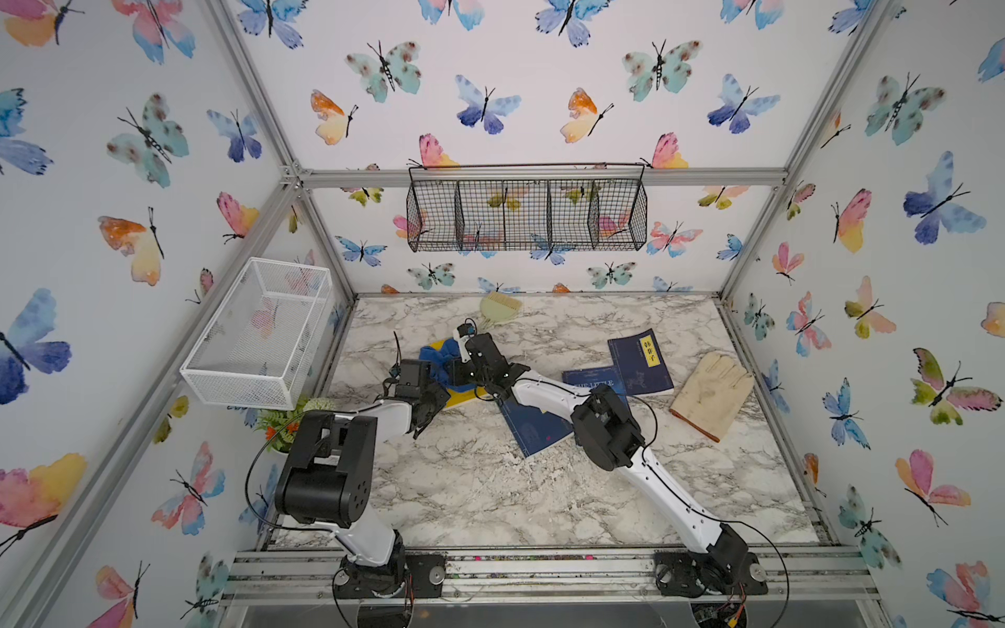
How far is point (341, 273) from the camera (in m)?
1.180
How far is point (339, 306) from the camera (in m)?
1.231
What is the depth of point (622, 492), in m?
0.859
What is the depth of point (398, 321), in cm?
117.3
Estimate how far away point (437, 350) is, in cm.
106.2
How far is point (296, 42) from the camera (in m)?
0.760
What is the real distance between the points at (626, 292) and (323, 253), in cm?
90.9
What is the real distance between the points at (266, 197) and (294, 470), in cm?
68.9
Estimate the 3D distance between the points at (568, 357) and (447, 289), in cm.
45.2
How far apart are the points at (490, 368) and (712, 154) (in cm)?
72.2
